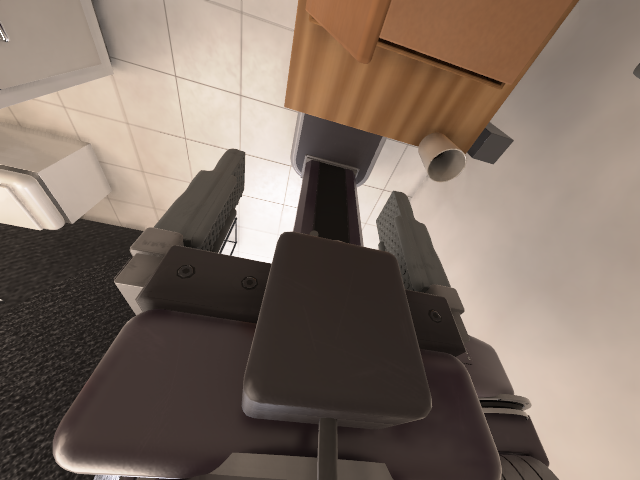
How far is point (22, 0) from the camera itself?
2.240 ft

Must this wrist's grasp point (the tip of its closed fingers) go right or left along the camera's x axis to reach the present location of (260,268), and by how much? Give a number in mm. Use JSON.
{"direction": "left", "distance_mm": 17}

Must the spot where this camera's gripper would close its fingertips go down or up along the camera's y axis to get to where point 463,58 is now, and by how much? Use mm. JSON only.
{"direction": "up", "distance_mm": 181}

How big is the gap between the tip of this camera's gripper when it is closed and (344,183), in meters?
0.880

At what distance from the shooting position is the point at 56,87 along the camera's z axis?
32.74 inches

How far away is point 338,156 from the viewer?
3.534ft

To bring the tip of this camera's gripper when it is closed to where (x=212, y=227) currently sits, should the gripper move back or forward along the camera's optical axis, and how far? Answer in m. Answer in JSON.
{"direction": "back", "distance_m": 0.049}

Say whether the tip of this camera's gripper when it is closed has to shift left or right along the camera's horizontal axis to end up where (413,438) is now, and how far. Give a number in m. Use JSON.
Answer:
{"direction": "right", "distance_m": 0.022}

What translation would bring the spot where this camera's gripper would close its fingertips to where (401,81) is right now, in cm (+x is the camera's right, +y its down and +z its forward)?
(14.9, -25.2, 26.3)

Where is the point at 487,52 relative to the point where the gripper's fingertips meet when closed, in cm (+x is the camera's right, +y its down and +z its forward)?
(19.7, -18.5, 11.5)

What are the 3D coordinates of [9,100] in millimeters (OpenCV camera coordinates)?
(-953, -428, 711)

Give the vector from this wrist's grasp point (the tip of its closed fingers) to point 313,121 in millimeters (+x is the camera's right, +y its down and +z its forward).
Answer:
(-26, -464, 819)

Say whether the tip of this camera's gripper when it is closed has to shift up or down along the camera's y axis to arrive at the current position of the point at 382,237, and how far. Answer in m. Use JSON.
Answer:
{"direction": "down", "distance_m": 0.032}

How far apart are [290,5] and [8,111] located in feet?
5.257

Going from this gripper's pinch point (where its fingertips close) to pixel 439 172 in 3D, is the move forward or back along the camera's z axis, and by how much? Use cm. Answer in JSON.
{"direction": "forward", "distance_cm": 32.1}

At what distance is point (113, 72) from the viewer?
1.048 meters

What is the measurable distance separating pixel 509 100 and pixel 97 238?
2.533 metres

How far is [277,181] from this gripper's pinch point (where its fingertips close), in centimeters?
138.2

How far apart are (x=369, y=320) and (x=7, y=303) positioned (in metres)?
2.157

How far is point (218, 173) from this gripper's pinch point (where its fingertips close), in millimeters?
63
